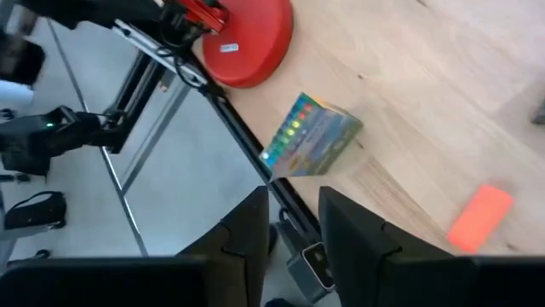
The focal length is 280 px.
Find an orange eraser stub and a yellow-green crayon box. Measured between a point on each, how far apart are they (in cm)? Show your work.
Orange eraser stub: at (489, 205), depth ≈ 21.8 cm
Yellow-green crayon box: at (318, 129), depth ≈ 22.8 cm
Gap in the image plane ≈ 14.8 cm
Depth gap = 22.8 − 21.8 = 1.0 cm
Distance = √(gap in the image plane² + depth gap²) = √(14.8² + 1.0²) = 14.8 cm
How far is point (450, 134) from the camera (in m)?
0.25
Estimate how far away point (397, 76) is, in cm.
27.4
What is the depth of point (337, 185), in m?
0.30
